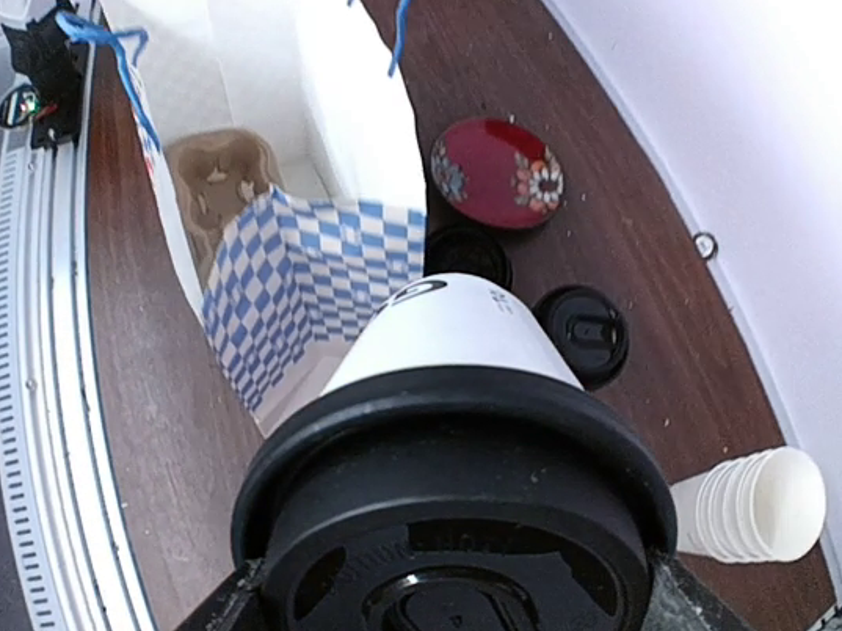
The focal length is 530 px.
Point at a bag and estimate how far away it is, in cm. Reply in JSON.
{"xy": [262, 83], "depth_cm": 42.5}
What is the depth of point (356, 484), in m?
0.073
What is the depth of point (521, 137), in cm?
62.0
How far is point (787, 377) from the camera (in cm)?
57.3
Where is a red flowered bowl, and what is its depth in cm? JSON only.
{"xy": [496, 173], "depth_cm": 59.9}
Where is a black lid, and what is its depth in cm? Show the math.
Position in the image: (579, 319)
Endpoints: (559, 288), (618, 373)
Apparent size = √((618 - 559)² + (373 - 288)²) = 103 px
Physical size ≈ 8.3 cm
Distance from the camera = focal length · physical size / apparent size = 530 · 8.3 / 103 = 42.7 cm
